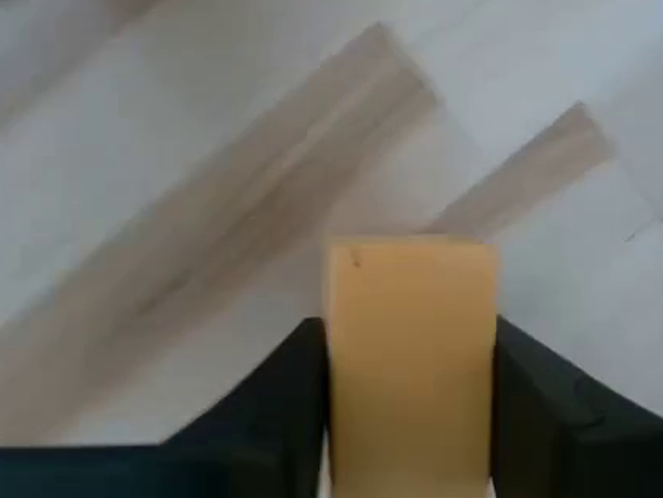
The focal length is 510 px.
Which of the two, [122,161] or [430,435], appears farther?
[122,161]

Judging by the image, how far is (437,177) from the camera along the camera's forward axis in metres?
0.113

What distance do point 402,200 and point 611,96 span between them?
0.053 metres

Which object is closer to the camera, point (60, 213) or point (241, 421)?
point (241, 421)

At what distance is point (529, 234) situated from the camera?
0.116m

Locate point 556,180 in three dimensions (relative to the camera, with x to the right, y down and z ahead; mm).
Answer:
(51, -15, 115)

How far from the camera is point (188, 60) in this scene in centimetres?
10.8

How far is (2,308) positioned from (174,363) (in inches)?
1.50

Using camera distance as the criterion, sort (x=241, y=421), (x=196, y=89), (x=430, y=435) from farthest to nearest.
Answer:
(x=196, y=89), (x=430, y=435), (x=241, y=421)

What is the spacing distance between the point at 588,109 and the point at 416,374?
0.073 metres

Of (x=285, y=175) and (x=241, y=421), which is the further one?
(x=285, y=175)

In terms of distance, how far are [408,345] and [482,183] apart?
4.7 centimetres

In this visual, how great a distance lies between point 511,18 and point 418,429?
0.087 metres

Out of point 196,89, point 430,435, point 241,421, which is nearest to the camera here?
point 241,421

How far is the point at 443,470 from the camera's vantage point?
86 mm

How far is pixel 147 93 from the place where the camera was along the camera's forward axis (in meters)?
0.108

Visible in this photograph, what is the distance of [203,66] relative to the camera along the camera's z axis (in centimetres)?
10.8

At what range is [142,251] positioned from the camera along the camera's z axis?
0.363 ft

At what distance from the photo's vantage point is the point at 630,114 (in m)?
0.114

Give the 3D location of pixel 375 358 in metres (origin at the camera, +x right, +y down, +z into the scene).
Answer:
(0.007, 0.018, 0.085)

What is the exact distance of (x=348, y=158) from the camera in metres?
0.112

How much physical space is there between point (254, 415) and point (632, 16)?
115mm

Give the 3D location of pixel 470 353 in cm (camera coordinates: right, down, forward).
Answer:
(2.3, 1.7, 8.5)
